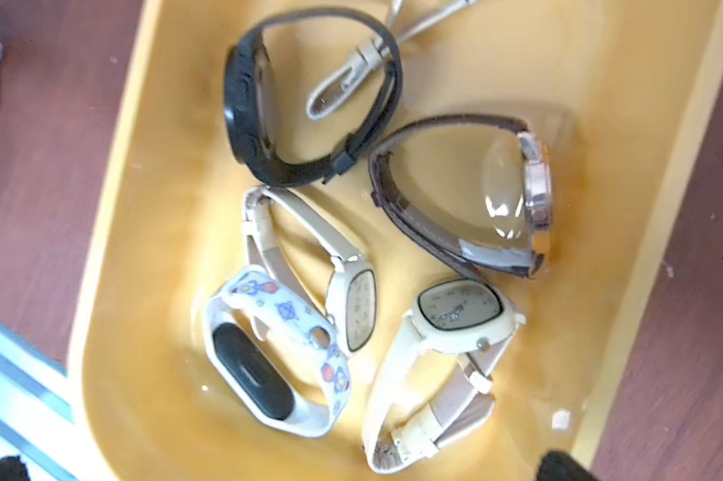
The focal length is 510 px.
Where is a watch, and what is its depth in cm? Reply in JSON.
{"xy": [463, 320], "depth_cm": 18.5}
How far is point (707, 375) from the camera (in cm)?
19.1
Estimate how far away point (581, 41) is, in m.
0.195
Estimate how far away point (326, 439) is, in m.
0.218
